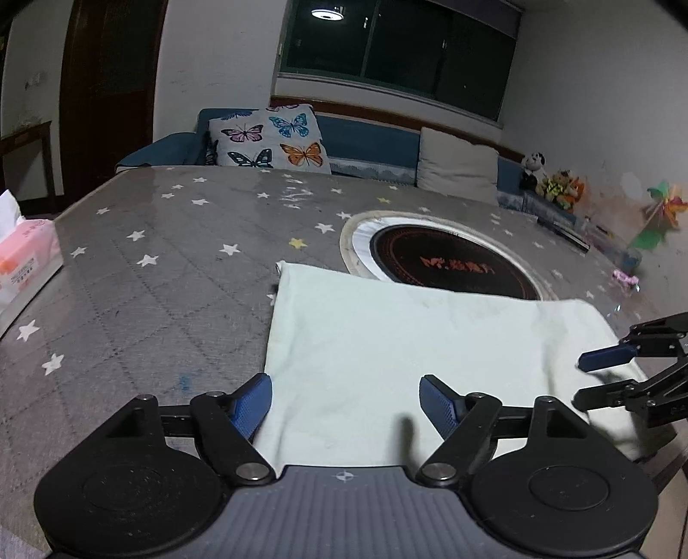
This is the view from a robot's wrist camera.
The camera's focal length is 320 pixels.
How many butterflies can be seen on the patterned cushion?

four

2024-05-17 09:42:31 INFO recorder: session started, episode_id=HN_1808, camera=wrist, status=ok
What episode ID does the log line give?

HN_1808

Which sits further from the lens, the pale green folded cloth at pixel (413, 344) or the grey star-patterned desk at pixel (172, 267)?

the grey star-patterned desk

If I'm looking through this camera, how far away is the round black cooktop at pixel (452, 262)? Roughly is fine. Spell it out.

four hundred three millimetres

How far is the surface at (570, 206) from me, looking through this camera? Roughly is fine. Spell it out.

one thousand seven hundred forty-eight millimetres

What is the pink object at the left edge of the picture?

a tissue box

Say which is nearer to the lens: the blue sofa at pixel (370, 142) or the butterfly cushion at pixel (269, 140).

the butterfly cushion

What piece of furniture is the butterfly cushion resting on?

sofa

